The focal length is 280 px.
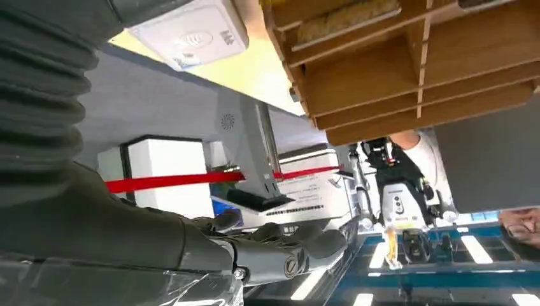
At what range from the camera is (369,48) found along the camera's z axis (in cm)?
25.5

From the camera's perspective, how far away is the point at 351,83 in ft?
0.847

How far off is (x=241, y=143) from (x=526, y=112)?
4.266 feet

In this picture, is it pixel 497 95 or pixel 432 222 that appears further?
pixel 432 222

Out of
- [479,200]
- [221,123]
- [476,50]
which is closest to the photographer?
[476,50]

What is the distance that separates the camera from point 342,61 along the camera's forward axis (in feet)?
0.867

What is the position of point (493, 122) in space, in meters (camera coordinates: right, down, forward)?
(0.277, -0.040, 0.338)

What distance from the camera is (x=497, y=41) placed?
222 millimetres

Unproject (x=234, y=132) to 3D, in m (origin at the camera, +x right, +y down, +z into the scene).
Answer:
(-0.207, -0.125, 1.561)

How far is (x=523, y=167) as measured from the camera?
0.318 meters

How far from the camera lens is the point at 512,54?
0.217m

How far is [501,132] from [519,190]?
0.072 meters

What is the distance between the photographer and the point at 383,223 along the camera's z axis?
6.510 ft

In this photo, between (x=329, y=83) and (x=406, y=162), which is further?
(x=406, y=162)

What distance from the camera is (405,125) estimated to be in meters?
0.285

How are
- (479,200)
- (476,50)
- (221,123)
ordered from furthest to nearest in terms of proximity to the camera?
(221,123) → (479,200) → (476,50)

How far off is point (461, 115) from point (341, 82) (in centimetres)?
12.3

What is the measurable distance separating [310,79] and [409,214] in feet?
6.040

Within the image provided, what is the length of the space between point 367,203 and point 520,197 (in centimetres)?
188.7

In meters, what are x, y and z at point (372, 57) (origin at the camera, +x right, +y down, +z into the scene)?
(0.094, -0.090, 0.254)

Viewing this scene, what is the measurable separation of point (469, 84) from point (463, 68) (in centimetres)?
2.6

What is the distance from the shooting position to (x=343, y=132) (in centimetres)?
30.7
